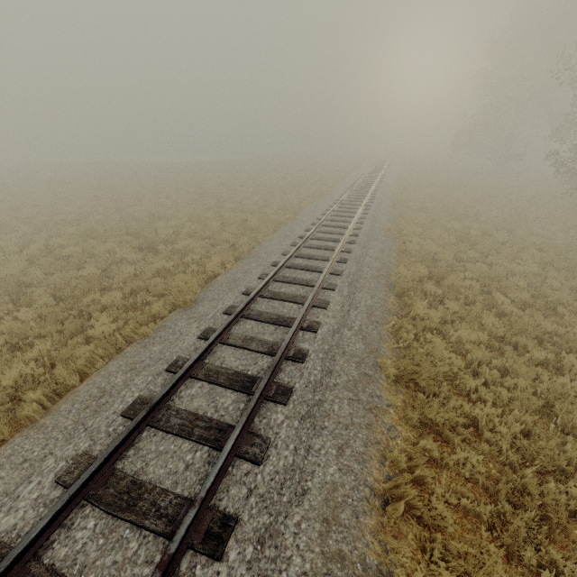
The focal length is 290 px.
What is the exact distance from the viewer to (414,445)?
497 centimetres

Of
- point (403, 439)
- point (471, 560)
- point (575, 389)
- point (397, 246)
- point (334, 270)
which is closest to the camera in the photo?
point (471, 560)

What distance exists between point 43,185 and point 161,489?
33873 mm

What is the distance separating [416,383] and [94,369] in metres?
6.89

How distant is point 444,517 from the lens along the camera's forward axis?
3818 mm

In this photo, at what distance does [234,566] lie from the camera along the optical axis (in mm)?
3117

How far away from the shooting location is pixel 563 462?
4.35m

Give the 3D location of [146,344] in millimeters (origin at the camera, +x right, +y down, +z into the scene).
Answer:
(-3253, 1291, 6609)

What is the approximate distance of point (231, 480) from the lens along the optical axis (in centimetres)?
388

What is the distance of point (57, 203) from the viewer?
21.5m

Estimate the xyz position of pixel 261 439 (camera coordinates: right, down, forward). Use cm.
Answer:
(-41, 227, 434)

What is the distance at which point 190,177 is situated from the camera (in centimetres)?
3197

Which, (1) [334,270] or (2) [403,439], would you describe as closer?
(2) [403,439]

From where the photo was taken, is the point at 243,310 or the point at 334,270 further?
the point at 334,270

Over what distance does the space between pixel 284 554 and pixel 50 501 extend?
9.86 feet

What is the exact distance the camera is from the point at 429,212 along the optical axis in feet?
59.8

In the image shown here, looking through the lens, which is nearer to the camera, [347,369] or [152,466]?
[152,466]

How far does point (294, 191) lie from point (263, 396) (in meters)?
22.6

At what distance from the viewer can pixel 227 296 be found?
8.42 metres

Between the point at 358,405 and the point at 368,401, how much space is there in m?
0.22

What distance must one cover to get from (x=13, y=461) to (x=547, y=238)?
20.3m

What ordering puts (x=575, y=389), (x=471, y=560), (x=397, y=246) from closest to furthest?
(x=471, y=560) → (x=575, y=389) → (x=397, y=246)
